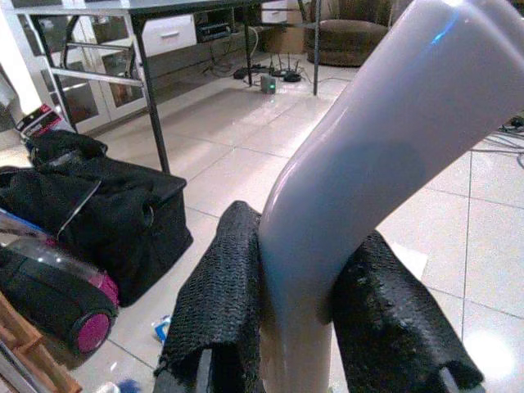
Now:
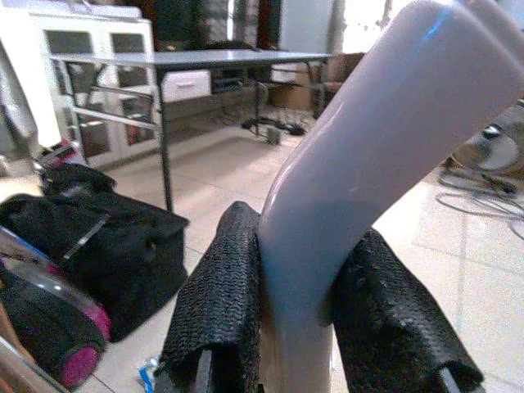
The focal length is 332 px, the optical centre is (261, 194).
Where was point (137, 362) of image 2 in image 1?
[150, 321]
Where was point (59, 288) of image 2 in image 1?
[59, 260]
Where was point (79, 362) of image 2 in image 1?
[91, 329]
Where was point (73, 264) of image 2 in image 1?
[70, 235]
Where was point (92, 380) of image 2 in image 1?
[107, 343]
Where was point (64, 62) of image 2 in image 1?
[31, 17]
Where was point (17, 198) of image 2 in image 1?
[2, 171]
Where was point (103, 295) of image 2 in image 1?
[106, 262]
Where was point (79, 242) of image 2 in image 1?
[74, 212]
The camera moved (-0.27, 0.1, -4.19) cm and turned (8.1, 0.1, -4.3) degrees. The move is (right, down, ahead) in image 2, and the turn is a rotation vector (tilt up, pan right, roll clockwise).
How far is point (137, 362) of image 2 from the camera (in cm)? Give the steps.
Same point in image 1: (150, 321)
Lens distortion: small
Without the rotation = (150, 321) rotated by (-8.1, -0.1, 4.3) degrees = (130, 369)
Parallax in x = 130 - 137 = -7 px, too small to triangulate
Estimated depth ≈ 83.4 cm
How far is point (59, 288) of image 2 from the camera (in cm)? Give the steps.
Same point in image 1: (59, 260)
Lens distortion: small
Without the rotation = (59, 260) rotated by (-8.1, -0.1, 4.3) degrees = (45, 294)
Parallax in x = 45 - 59 = -14 px
Pixels from centre = 45 - 261 = -216 px
Depth = (focal length · move right - pixels from centre · move ahead) / parallax = (332 · (-0.27) - (-216) · (-4.19)) / (-14) = (-89.64 - 905.04) / (-14) = -994.68 / (-14) = 71.0 cm
